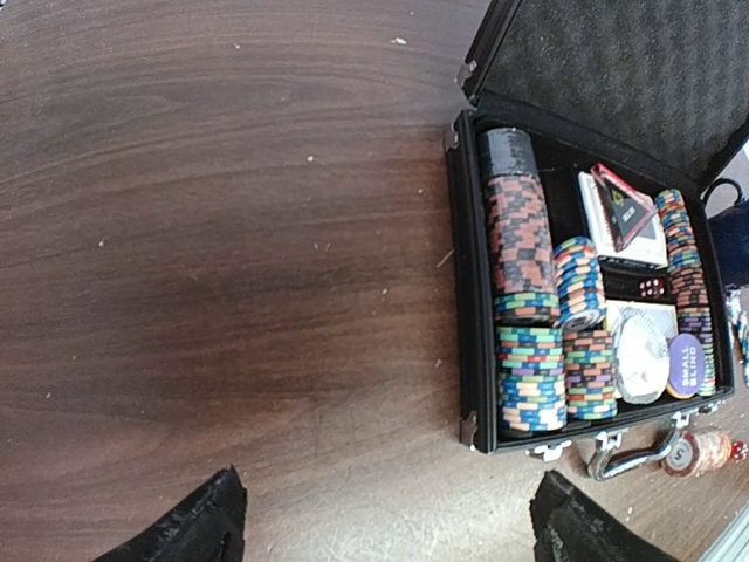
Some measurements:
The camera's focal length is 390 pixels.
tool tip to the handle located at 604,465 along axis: 8.8 cm.
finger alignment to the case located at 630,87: Right by 18.1 cm and up by 13.3 cm.
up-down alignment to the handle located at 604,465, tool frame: Down by 10.6 cm.
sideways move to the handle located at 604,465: Right by 14.3 cm.
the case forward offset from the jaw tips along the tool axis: 21.0 cm.
